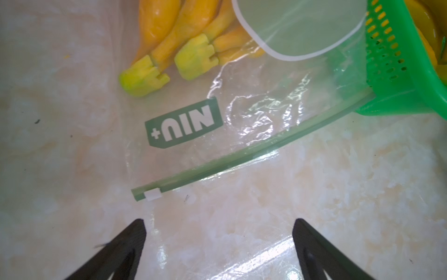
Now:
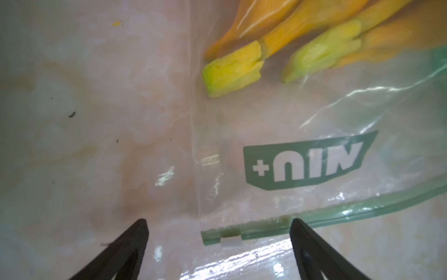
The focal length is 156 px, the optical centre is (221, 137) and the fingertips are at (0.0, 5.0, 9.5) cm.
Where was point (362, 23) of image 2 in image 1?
[206, 35]
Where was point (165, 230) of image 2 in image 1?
[111, 198]
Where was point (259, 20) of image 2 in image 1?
[149, 41]
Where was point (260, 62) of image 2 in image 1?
[153, 67]
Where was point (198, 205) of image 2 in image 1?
[128, 172]
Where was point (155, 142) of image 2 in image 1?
[100, 134]
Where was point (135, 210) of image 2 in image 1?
[87, 184]
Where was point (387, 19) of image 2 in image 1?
[224, 31]
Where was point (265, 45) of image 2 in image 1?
[153, 56]
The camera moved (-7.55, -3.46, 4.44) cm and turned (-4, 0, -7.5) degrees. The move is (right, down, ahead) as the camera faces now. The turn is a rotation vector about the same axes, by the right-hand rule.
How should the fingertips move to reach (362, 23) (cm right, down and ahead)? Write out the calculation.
Same point in image 1: (206, 35)
Lens distortion: small
Corrected for the turn = (206, 35) rotated by (4, 0, 7.5) degrees = (220, 18)
Parallax in x = 220 − 362 = -142 px
Pixels from centre = 220 − 221 = -1 px
Depth = (focal length × move right − pixels from centre × move ahead) ÷ parallax = (156 × (-7.55) − (-1) × 4.44) ÷ (-142) = (-1177.8 − (-4.44)) ÷ (-142) = -1173.36 ÷ (-142) = 8.3 cm
Right of the camera ≈ 7.5 cm
Down from the camera ≈ -5.7 cm
From the fingertips = (right, down, depth) − fingertips = (7.5, -5.7, 8.3) − (0.0, 5.0, 9.5) = (7.5, -10.7, -1.2) cm
Between the fingers? no
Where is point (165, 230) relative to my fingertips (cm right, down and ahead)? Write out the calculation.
Same point in image 1: (111, 198)
Lens distortion: small
Corrected for the turn = (111, 198) rotated by (4, 0, 7.5) degrees = (107, 171)
Parallax in y = 171 − 230 = -59 px
Pixels from centre = 171 − 137 = 34 px
Depth = (focal length × move down − pixels from centre × move ahead) ÷ parallax = (156 × (-3.46) − 34 × 4.44) ÷ (-59) = (-539.76 − 150.96) ÷ (-59) = -690.72 ÷ (-59) = 11.7 cm
Right of the camera ≈ -4.2 cm
Down from the camera ≈ 6.5 cm
From the fingertips = (right, down, depth) − fingertips = (-4.2, 6.5, 11.7) − (0.0, 5.0, 9.5) = (-4.2, 1.5, 2.2) cm
Between the fingers? no
